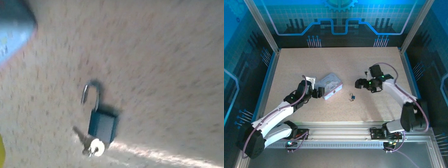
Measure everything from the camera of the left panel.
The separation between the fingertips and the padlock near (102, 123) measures 0.129 m.
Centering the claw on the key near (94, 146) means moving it 0.023 m left and 0.111 m down.
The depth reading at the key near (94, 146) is 0.231 m.
